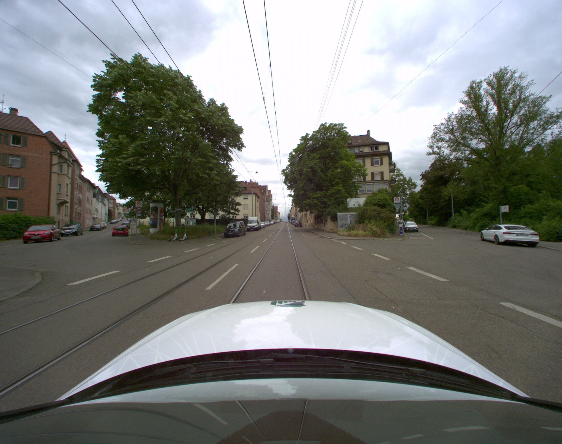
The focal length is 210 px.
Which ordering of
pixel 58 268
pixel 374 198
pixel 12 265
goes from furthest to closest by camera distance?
pixel 374 198, pixel 12 265, pixel 58 268

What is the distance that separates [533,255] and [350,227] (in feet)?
45.1

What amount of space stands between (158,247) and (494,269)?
55.8 ft

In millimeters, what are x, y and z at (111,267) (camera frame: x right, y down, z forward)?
(-6276, 1680, 7632)

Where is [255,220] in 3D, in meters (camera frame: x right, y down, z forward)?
(-5.46, -0.10, 39.45)

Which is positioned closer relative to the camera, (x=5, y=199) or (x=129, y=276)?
(x=129, y=276)

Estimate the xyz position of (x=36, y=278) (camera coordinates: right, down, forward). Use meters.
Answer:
(-7.48, 1.72, 6.34)

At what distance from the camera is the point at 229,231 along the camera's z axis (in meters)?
23.4

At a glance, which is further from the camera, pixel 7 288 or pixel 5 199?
pixel 5 199

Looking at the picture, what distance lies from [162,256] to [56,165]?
37.8 metres

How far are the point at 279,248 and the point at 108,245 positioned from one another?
13536 millimetres

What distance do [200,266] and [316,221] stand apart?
3401cm

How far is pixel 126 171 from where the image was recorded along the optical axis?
16.5 metres

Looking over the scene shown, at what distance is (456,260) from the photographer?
8.27 meters

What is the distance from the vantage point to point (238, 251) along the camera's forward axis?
37.8 ft

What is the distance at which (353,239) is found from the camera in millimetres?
18176

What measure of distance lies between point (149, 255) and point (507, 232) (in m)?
21.5

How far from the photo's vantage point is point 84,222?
52376 mm

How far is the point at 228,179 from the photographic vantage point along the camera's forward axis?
2457cm

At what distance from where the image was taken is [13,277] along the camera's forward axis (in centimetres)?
616

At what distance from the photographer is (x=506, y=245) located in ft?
43.9

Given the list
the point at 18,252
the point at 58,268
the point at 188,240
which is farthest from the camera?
the point at 188,240
